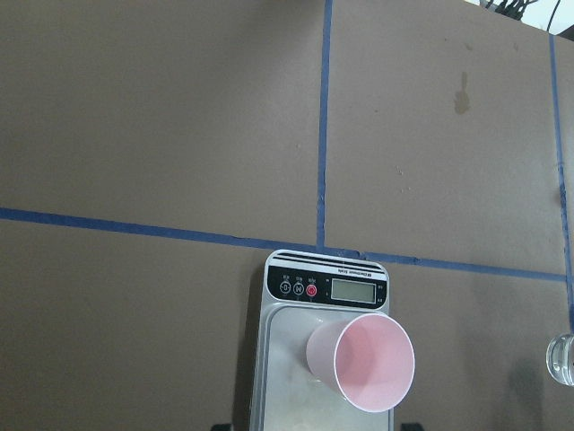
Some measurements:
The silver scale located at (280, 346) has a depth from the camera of 41.6 cm.
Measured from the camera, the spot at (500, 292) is 56.6 cm away.
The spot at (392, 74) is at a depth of 57.2 cm.
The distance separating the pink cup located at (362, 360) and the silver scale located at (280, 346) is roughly 8.3 cm.
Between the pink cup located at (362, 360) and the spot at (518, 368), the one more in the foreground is the pink cup located at (362, 360).
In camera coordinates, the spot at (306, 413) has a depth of 41.3 cm.
